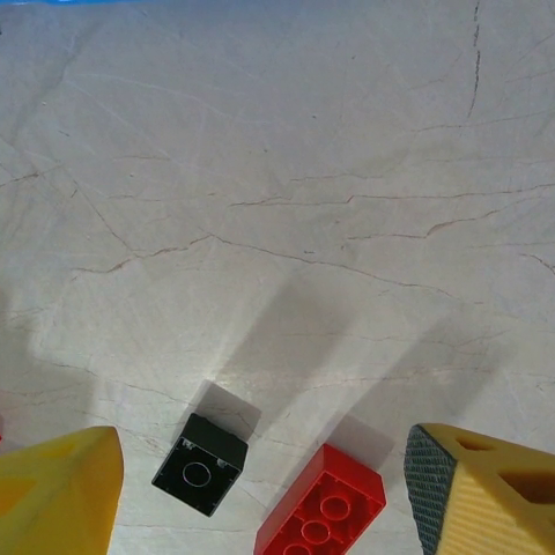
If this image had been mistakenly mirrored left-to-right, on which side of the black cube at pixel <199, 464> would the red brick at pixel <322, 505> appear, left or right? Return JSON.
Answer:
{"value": "left"}
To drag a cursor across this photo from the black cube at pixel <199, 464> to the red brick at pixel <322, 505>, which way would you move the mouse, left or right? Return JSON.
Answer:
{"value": "right"}
